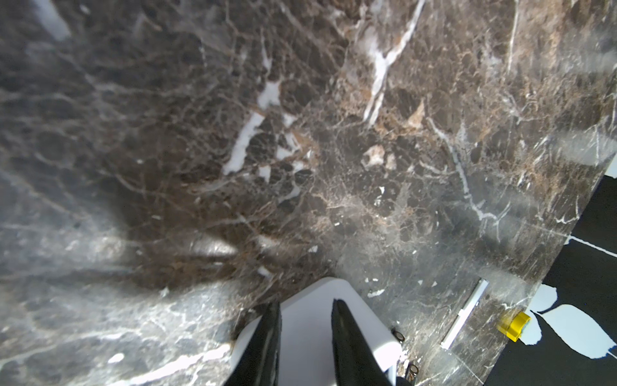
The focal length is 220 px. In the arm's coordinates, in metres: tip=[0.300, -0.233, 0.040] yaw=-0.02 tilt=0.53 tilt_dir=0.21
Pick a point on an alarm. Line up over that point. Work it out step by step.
Alarm: pixel (307, 334)
Where the gripper would land: (280, 274)
Gap right in the picture ≈ 0.000 m
Gap up in the picture ≈ -0.011 m
Picture right, in the arm's axes = (cos(yaw), sin(yaw)) = (cos(-0.02), sin(-0.02)) = (1.000, -0.020)
Picture up, in the arm's axes = (-sin(yaw), cos(yaw)) = (0.020, 1.000)
Move = gap right × picture right + gap up × picture up = 0.000 × (1.000, -0.020) + (-0.011) × (0.020, 1.000) = (0.000, -0.011) m
Target = tip + move = (0.300, -0.233) + (0.000, -0.011) = (0.300, -0.244) m
Length of the move = √(0.000² + (-0.011)²) = 0.011 m
Already lined up (within 0.02 m)? 0.011 < 0.02, so yes
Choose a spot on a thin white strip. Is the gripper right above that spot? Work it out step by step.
Thin white strip: pixel (464, 313)
Where the gripper would land: (280, 274)
Gap right in the picture ≈ 0.241 m
Gap up in the picture ≈ -0.153 m
Picture right, in the arm's axes = (cos(yaw), sin(yaw)) = (cos(-0.02), sin(-0.02)) = (1.000, -0.020)
Picture up, in the arm's axes = (-sin(yaw), cos(yaw)) = (0.020, 1.000)
Move = gap right × picture right + gap up × picture up = 0.241 × (1.000, -0.020) + (-0.153) × (0.020, 1.000) = (0.238, -0.158) m
Target = tip + move = (0.300, -0.233) + (0.238, -0.158) = (0.538, -0.391) m
Length of the move = √(0.238² + (-0.158)²) = 0.286 m
Lined up (within 0.02 m)? 0.286 ≥ 0.02, so no
